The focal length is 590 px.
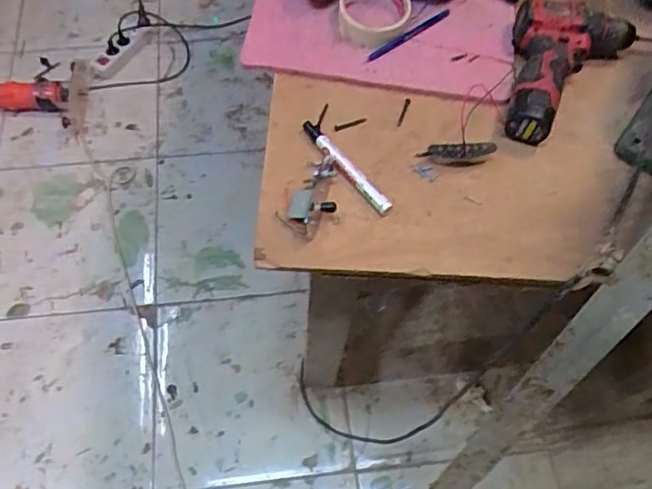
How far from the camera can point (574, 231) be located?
0.632 metres

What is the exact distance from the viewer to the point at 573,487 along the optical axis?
116.5 centimetres

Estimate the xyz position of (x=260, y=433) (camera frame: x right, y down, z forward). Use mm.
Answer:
(-133, 385, 1213)

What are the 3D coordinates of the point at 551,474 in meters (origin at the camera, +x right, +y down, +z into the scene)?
(0.446, 0.454, 1.174)

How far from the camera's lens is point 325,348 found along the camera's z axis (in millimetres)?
1013

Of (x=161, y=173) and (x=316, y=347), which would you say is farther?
(x=161, y=173)

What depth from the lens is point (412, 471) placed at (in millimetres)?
1166

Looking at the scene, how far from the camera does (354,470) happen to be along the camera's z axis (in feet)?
3.862

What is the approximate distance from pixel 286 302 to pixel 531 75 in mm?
797

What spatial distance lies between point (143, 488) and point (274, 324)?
41.6 centimetres

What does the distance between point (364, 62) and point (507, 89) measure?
17.3cm

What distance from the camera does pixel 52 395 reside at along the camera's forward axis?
123.1 cm

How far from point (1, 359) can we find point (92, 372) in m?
0.197

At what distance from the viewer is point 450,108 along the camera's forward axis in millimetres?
696

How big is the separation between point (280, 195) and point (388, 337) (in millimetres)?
710

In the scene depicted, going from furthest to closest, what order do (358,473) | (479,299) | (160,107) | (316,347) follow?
(160,107), (479,299), (358,473), (316,347)

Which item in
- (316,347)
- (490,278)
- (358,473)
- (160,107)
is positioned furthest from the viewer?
(160,107)

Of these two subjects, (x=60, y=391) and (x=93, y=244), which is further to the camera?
(x=93, y=244)

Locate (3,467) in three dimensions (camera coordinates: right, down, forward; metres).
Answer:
(-0.632, 0.436, 1.165)

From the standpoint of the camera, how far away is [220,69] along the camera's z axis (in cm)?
161.7

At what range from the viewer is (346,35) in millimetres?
728

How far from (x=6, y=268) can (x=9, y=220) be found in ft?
0.409

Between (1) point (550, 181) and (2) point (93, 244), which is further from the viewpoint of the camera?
(2) point (93, 244)
